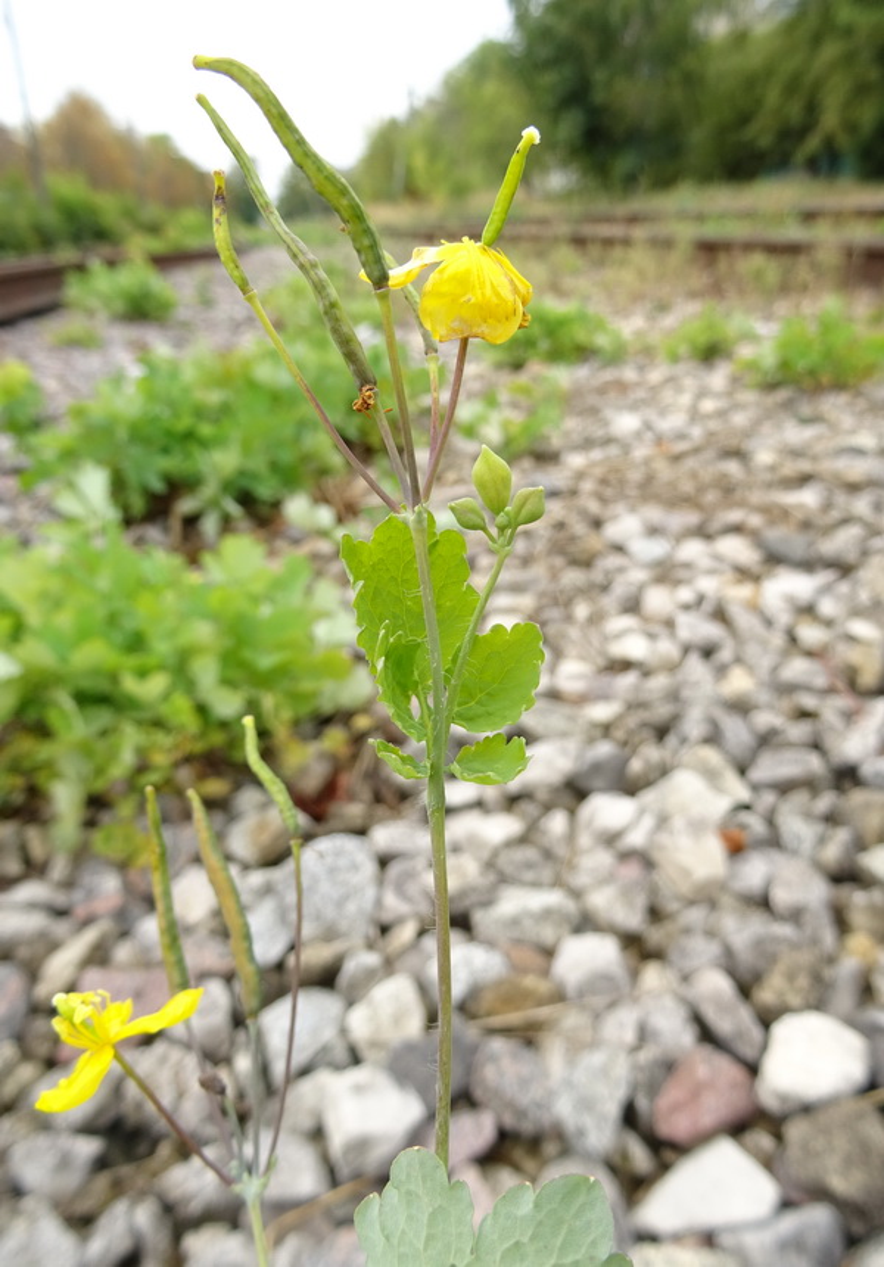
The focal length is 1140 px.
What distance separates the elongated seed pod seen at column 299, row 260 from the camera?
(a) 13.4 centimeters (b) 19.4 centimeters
a
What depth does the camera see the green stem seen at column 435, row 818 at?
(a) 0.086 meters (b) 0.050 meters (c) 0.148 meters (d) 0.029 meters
c
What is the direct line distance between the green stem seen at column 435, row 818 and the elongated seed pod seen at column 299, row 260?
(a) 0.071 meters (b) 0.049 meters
a
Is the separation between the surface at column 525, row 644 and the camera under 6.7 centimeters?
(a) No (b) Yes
a
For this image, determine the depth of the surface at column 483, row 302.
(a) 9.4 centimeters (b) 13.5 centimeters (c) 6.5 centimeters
b
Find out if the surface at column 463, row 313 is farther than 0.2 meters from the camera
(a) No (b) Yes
a
